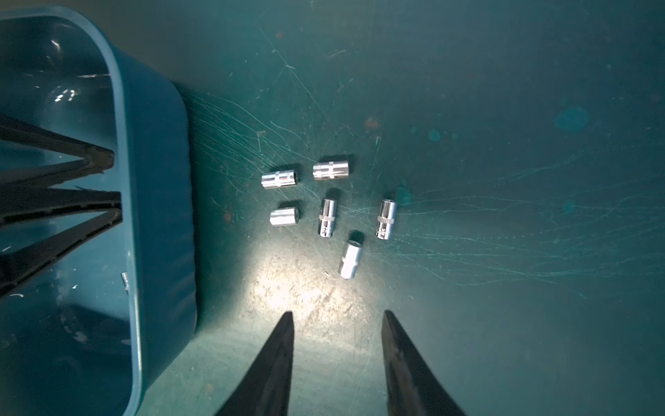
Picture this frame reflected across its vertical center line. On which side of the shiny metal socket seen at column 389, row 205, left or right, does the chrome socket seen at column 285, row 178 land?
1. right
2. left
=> 1.
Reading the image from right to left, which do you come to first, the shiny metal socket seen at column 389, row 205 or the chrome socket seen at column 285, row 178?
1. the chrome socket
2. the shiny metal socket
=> 2.
